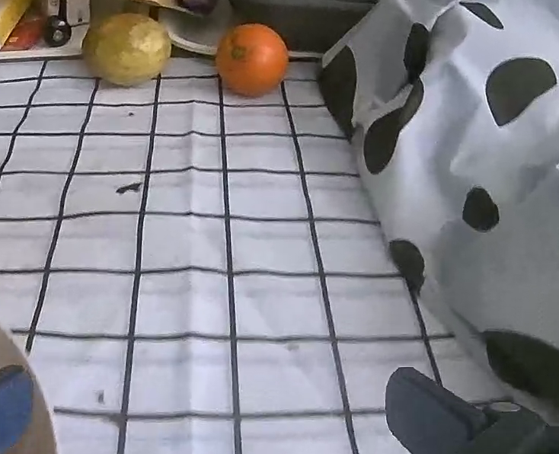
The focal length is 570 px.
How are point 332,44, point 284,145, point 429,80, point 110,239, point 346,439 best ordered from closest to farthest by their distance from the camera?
point 346,439 < point 110,239 < point 429,80 < point 284,145 < point 332,44

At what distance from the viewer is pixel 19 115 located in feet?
1.199

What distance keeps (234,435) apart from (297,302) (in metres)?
0.077

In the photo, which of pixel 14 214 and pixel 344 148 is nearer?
pixel 14 214

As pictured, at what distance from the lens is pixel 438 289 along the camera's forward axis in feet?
0.927

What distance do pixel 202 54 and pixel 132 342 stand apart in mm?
275

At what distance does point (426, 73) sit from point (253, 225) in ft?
0.442

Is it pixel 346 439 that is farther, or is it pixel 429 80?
pixel 429 80

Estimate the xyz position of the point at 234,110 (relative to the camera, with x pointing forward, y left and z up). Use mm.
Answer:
(389, 31, 80)

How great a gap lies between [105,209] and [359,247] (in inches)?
5.51

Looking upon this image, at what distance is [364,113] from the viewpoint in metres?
0.364

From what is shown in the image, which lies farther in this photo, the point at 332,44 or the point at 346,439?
the point at 332,44

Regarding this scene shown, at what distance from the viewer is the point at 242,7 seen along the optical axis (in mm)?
409

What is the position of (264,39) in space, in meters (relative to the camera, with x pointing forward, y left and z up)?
(0.377, 0.008, 0.129)

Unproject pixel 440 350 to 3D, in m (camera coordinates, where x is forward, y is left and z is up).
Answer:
(0.261, -0.078, -0.058)

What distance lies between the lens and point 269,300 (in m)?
0.272

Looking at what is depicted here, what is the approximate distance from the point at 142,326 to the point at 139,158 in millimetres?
128

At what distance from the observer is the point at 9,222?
11.46 inches

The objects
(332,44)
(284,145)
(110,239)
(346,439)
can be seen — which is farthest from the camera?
(332,44)

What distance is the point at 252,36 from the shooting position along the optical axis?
0.377 meters

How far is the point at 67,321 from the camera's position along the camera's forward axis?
249 millimetres

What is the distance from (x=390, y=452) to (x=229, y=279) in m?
0.114

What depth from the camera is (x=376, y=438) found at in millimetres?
223
